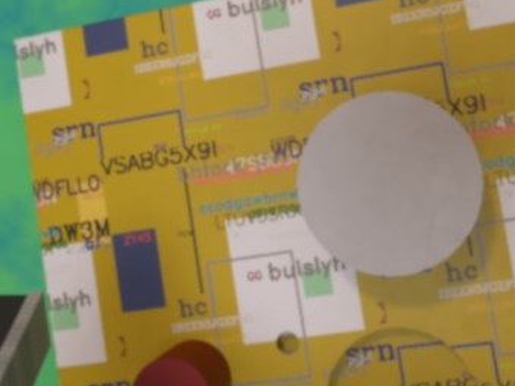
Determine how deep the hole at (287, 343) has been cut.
0.006 m

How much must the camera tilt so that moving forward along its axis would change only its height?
13°

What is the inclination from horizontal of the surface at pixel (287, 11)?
0°

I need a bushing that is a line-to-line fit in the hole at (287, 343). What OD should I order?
0.006 m

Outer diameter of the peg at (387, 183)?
0.039 m

